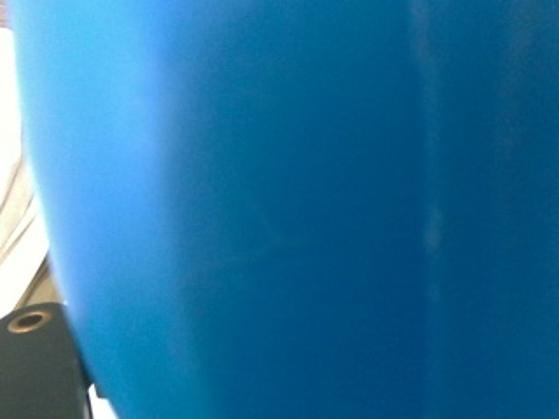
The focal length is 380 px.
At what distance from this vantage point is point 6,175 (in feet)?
0.995

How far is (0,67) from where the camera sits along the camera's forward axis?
33.8 centimetres

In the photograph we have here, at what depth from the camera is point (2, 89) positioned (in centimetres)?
33.3

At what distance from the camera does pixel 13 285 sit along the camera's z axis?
0.292m

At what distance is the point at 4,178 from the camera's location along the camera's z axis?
0.301 metres
